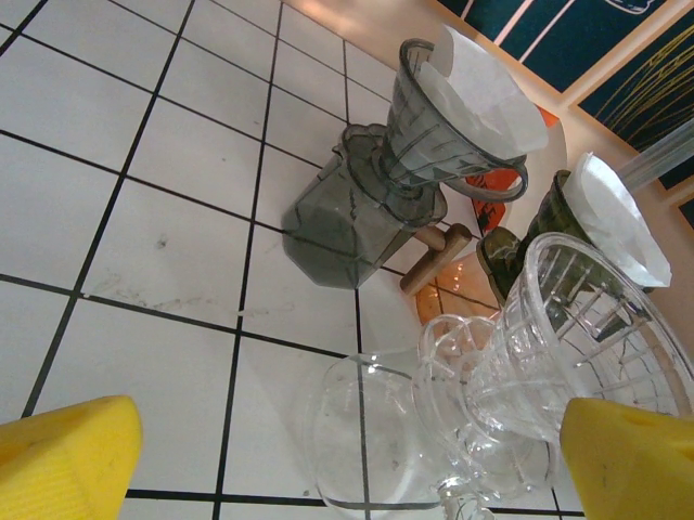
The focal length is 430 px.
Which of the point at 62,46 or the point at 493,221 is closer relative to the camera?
the point at 62,46

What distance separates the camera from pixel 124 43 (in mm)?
374

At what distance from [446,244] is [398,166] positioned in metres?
0.087

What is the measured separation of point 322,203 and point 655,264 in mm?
246

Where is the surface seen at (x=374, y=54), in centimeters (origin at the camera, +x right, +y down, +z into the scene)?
(4.5, -31.7, 65.0)

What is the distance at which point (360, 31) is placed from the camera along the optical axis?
2.042ft

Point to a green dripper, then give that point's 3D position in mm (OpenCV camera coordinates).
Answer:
(550, 217), at (143, -32, 298)

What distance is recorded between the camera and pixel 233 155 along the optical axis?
377 mm

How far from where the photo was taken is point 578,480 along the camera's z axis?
0.089 m

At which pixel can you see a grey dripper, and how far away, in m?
(434,130), 0.238 m

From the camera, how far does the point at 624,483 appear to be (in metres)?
0.075

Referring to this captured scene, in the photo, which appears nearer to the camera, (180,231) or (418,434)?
(180,231)

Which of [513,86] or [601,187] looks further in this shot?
[601,187]

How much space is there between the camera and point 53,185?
0.273m

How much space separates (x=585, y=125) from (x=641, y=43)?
14.8cm

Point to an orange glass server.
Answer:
[466, 308]

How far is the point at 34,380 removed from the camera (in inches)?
8.45

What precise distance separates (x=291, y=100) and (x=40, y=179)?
10.71 inches

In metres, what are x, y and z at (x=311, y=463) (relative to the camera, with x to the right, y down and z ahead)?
(-0.021, 0.127, 0.271)

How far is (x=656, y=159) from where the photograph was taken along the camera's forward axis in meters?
0.820

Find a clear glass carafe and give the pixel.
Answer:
(378, 443)
